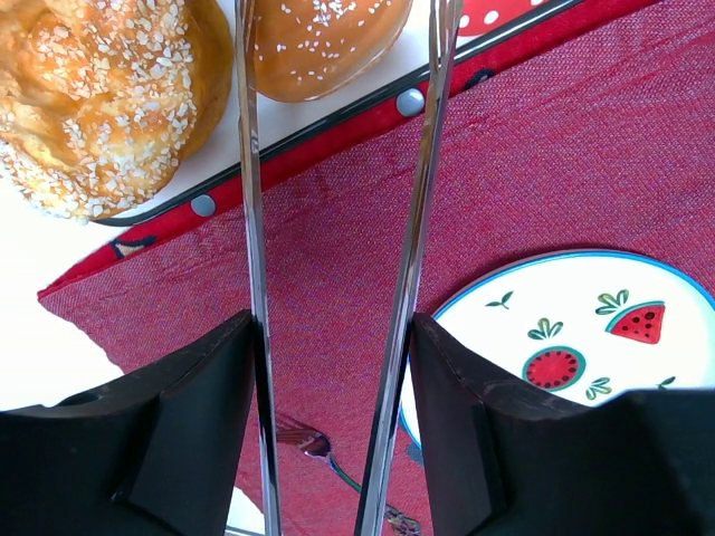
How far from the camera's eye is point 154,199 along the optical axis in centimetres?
24.1

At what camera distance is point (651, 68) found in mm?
198

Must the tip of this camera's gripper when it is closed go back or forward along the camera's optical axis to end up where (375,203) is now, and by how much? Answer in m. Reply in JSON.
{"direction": "forward", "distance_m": 0.087}

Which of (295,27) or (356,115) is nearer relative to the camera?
(295,27)

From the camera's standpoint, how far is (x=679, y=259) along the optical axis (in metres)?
0.249

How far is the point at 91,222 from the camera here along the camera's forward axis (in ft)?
0.845

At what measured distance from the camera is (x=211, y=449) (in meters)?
0.101

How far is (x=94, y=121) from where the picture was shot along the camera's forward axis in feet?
0.511

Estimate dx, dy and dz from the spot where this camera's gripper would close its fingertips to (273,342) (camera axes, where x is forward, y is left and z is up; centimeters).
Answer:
(14.3, 4.5, -3.0)

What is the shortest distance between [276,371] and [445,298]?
0.416ft

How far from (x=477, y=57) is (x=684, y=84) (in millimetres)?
98

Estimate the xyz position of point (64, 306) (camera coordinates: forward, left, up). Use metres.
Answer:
(0.280, 0.183, -0.022)

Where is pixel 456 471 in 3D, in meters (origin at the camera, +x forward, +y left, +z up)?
(0.084, -0.021, -0.038)

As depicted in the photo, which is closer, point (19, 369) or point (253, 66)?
point (253, 66)

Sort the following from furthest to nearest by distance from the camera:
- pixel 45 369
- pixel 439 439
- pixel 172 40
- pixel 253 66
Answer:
pixel 45 369, pixel 253 66, pixel 172 40, pixel 439 439

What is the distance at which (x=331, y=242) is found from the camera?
25.2 cm

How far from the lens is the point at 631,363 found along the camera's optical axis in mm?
288

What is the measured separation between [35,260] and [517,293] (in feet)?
0.986

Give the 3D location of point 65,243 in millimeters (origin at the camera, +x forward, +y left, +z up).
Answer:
(266, 174, 17)

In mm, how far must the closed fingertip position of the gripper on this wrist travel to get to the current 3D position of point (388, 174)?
106

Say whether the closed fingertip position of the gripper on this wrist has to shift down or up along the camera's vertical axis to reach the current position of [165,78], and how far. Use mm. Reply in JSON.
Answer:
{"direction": "up", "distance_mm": 85}

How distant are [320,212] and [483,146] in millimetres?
91

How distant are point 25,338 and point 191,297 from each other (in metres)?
0.141

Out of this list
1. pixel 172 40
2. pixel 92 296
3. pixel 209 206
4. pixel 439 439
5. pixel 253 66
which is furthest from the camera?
pixel 92 296

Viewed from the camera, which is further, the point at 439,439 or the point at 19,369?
the point at 19,369

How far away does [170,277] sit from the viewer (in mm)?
265

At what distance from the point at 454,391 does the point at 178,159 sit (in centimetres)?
14.3
